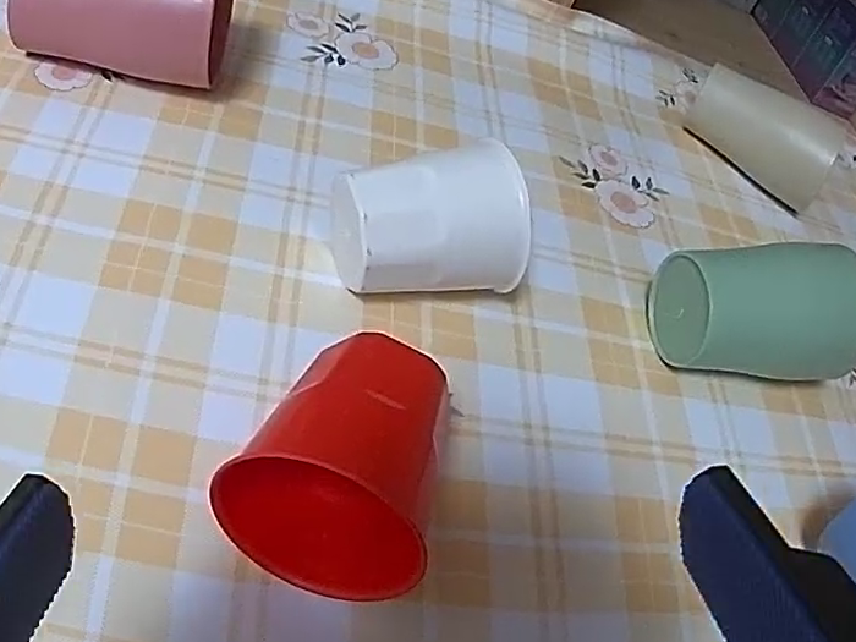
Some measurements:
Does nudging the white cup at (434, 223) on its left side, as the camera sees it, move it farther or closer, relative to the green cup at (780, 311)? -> Closer
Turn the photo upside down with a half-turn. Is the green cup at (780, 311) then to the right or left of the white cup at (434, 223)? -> Left
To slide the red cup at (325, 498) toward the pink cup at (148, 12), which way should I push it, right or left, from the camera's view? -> Left
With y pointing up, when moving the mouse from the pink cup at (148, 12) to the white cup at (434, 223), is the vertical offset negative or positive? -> Negative
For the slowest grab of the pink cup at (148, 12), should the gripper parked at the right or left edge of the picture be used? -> Right
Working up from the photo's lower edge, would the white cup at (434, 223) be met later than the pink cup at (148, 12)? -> No
